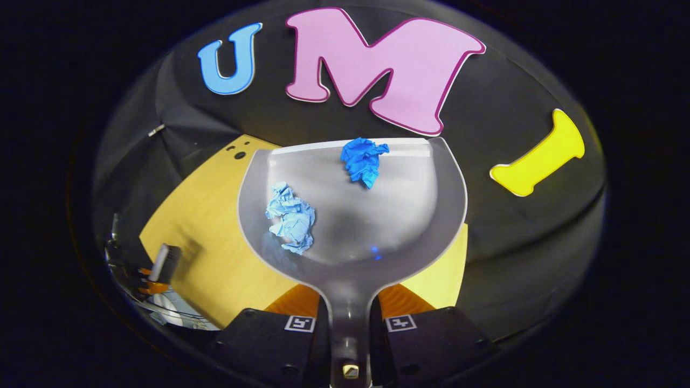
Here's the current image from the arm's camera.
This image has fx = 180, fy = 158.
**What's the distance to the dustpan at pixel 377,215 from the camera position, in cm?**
The camera is 15.6 centimeters from the dustpan at pixel 377,215.

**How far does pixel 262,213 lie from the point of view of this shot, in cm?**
Close to 15.7 centimeters.

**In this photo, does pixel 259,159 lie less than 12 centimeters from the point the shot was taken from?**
No

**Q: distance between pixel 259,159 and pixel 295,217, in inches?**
About 3.4 inches apart.

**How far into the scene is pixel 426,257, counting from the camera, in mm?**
Around 110 millimeters.

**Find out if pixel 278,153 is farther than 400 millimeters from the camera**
No

